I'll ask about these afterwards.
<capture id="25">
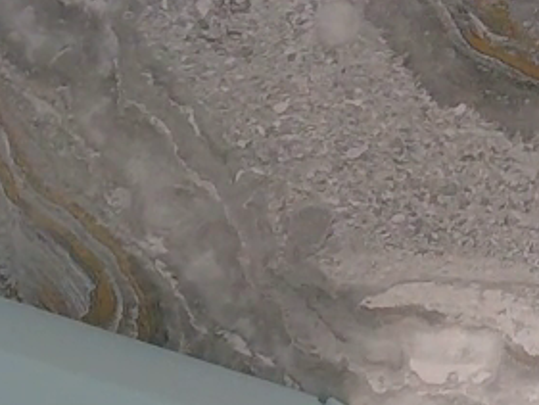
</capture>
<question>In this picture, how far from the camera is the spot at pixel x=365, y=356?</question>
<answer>192 mm</answer>
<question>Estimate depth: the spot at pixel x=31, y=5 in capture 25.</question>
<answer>208 mm</answer>
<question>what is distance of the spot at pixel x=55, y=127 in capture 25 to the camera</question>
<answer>204 mm</answer>
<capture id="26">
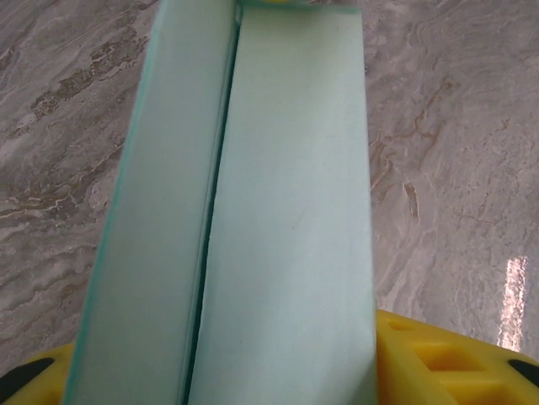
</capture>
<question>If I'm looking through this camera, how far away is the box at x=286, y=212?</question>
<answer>73 mm</answer>
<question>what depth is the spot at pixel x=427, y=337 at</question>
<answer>71 mm</answer>
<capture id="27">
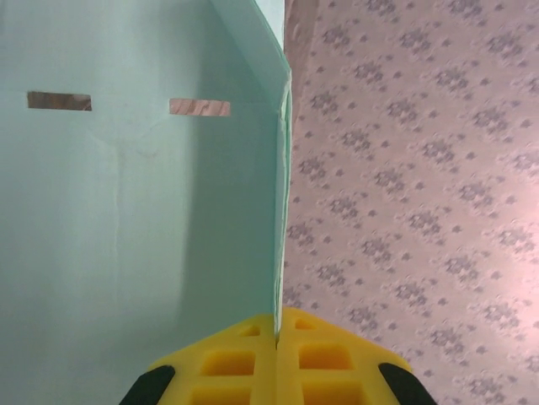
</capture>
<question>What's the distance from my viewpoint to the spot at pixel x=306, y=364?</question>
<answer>72 mm</answer>
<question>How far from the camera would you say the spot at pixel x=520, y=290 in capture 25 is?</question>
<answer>191 mm</answer>
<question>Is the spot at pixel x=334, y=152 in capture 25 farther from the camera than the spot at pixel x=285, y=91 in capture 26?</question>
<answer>yes</answer>
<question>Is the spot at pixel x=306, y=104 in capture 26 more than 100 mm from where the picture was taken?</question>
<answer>no</answer>
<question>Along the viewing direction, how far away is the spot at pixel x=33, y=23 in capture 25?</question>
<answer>207 mm</answer>
